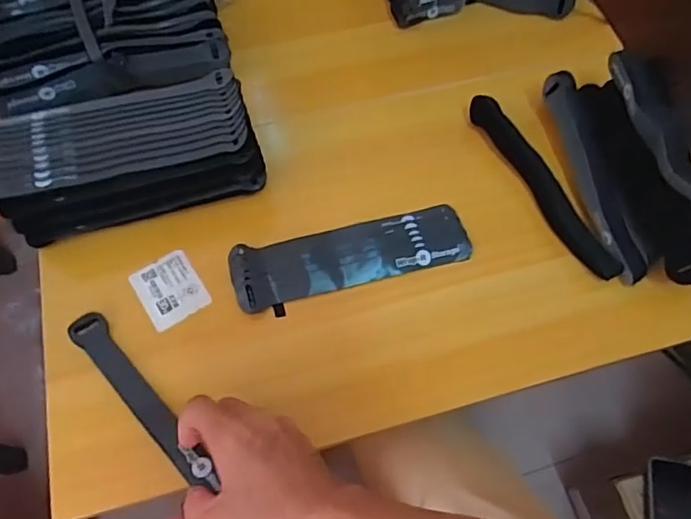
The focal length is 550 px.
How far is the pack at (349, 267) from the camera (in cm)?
46.1
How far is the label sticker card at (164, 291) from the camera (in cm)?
45.5
